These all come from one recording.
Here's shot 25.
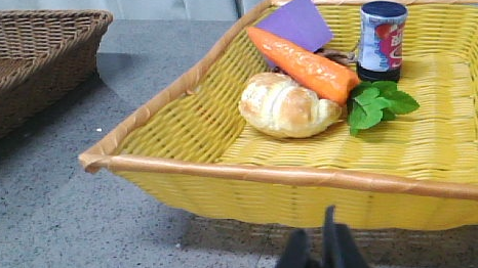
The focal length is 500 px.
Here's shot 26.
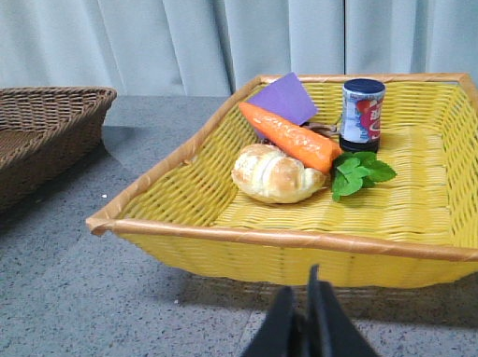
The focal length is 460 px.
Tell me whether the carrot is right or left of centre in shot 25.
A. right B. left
A.

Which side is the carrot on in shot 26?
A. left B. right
B.

